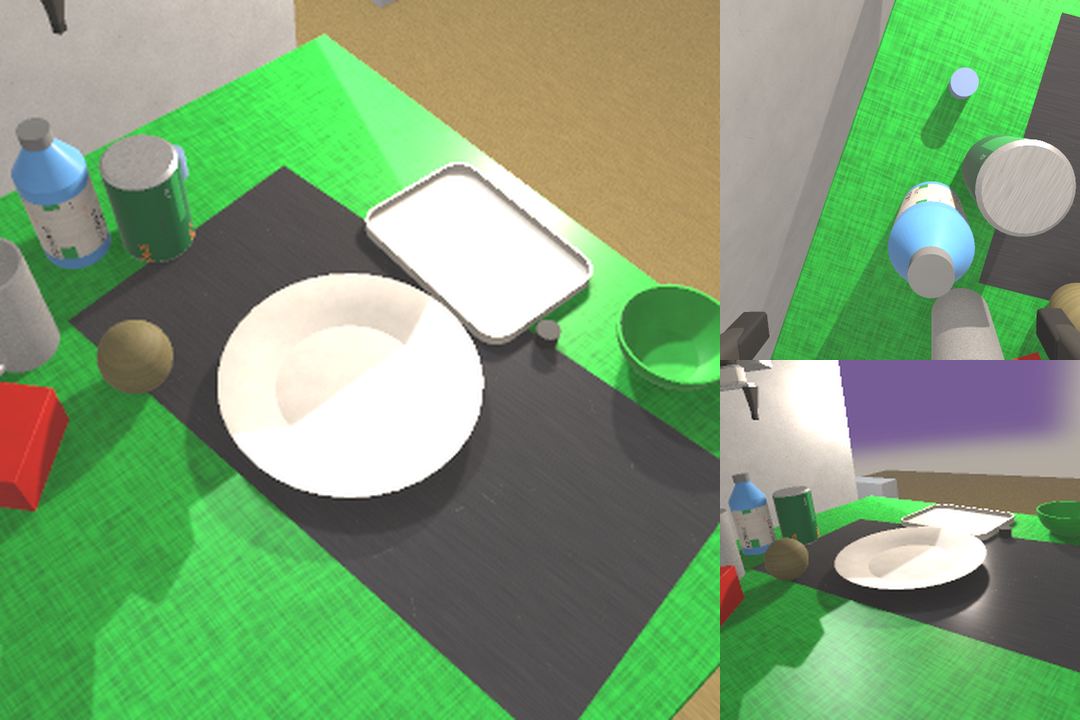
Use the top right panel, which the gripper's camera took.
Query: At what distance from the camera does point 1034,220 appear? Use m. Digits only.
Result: 0.227
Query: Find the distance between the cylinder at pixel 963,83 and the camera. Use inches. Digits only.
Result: 11.5
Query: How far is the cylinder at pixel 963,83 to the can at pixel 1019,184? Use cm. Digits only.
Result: 11.8
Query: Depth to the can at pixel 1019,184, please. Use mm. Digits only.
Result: 224
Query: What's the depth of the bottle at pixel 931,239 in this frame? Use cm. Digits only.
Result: 21.6
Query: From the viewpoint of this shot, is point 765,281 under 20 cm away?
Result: no
